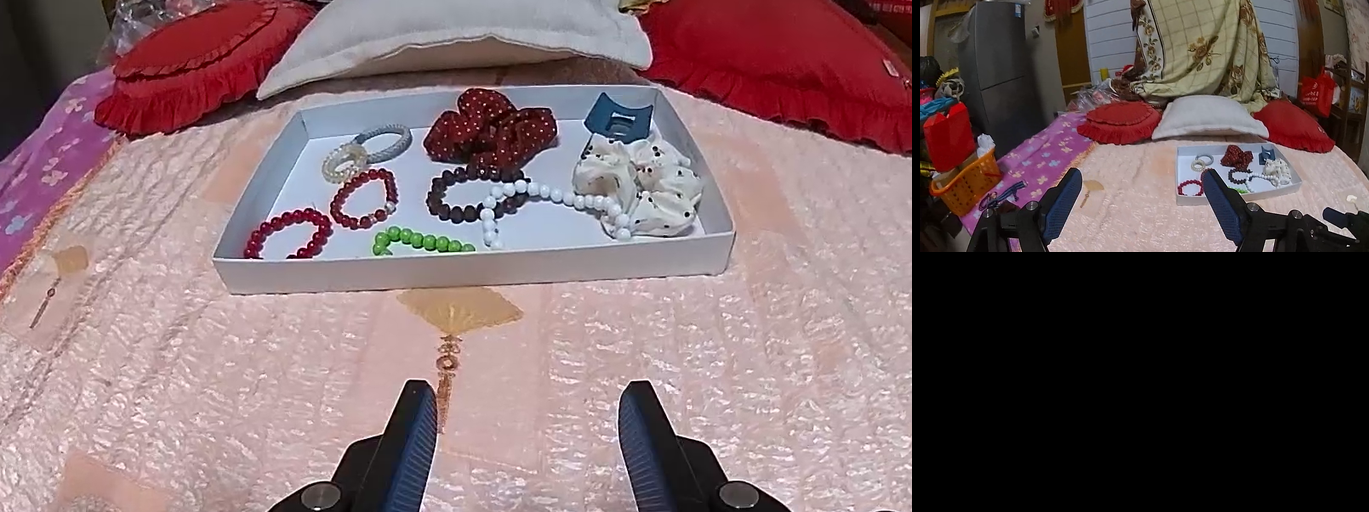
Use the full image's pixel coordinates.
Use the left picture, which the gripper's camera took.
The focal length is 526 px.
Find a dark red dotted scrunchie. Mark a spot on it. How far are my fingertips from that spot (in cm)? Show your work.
Where the fingertips would meet: at (523, 407), depth ~ 12.9 cm
Dark red dotted scrunchie: at (490, 132), depth ~ 40.0 cm
Forward = object depth - fingertip depth = 40.0 - 12.9 = 27.1 cm
Right of the fingertips ~ -2.4 cm
Down from the fingertips ~ -13.9 cm
Distance = sqrt(forward**2 + right**2 + down**2) = sqrt(27.1**2 + (-2.4)**2 + (-13.9)**2) = 30.6 cm
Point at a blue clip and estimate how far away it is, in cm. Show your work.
Pixel: (621, 124)
Opposite edges: (589, 111), (650, 126)
Size in the image = sqrt((650 - 589)**2 + (126 - 111)**2) = 63 px
Actual size ~ 5.1 cm
Depth = focal length * actual size / size in the image = 526 * 5.1 / 63 = 42.6 cm
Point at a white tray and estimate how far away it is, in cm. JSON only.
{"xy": [311, 274], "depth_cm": 30.8}
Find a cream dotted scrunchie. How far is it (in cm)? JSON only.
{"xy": [642, 183], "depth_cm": 34.4}
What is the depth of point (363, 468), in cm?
8.7
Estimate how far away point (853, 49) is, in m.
0.45
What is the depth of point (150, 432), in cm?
24.2
